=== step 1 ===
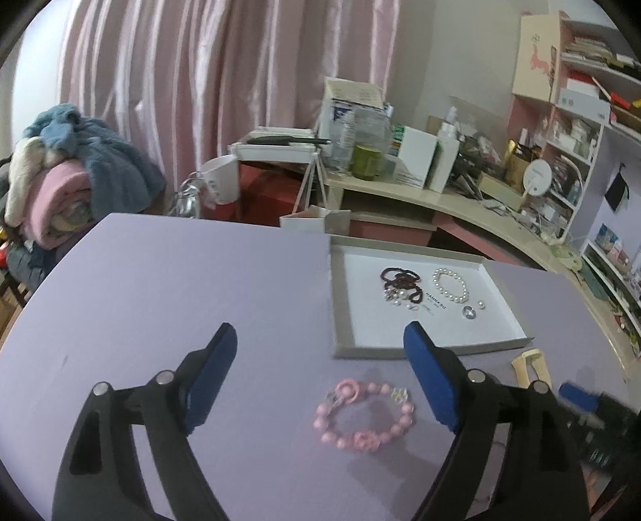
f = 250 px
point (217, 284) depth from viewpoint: 29.7 cm
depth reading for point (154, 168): 87.7 cm
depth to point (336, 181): 66.2 cm
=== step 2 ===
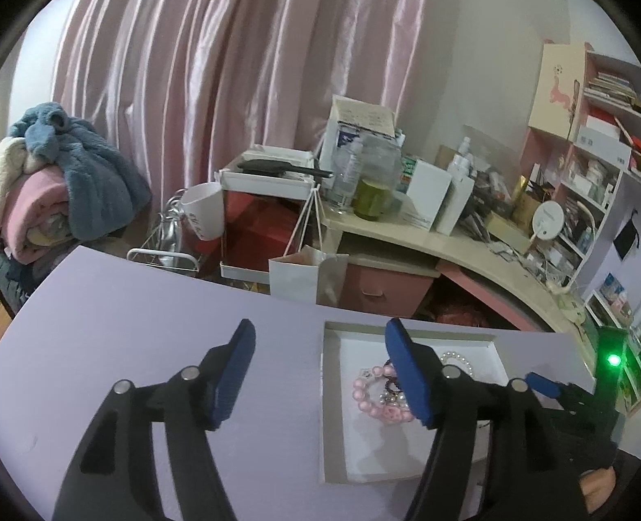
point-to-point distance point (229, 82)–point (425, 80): 71.1 cm
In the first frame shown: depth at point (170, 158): 87.0 cm
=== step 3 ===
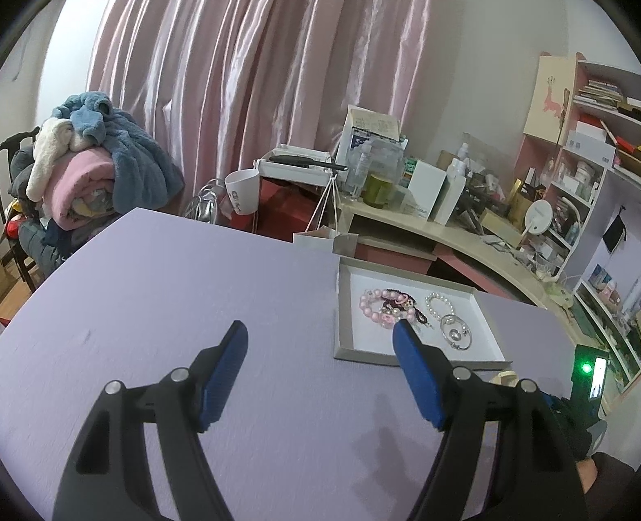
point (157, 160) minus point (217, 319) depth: 57.1 cm
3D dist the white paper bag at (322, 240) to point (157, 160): 83.0 cm
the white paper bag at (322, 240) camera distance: 69.1 cm
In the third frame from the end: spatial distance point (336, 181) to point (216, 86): 61.7 cm
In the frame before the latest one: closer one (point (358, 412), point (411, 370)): Point (411, 370)
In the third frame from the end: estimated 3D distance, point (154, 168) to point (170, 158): 9.1 cm
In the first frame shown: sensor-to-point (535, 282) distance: 41.3 cm
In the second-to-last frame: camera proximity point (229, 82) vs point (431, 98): Point (229, 82)
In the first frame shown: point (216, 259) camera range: 33.3 cm
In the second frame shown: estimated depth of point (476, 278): 65.9 cm
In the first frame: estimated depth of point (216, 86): 71.5 cm
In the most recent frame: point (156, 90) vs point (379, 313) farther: Point (156, 90)
